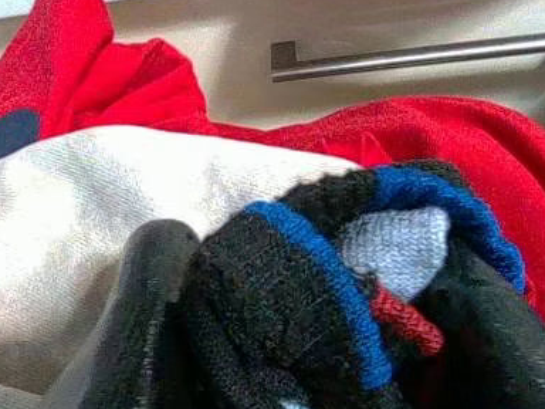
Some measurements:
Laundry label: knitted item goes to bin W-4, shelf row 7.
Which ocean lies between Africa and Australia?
The Indian Ocean lies between Africa and Australia.
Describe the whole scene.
Dark gripper fingers are at a bunched-up knitted item, which looks like a sock, in black, blue, grey and red. Red and white fabric lies behind it. At the top is a pale panel with a straight metal handle.
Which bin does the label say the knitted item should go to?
Bin W-4
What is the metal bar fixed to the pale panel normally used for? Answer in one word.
Opening
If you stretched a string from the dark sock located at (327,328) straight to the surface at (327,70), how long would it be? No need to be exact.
0.27 metres.
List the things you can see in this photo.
There is a dark knitted item with blue, grey and red parts, red fabric, white fabric, a metal bar handle on a pale panel, and dark gripper fingers.
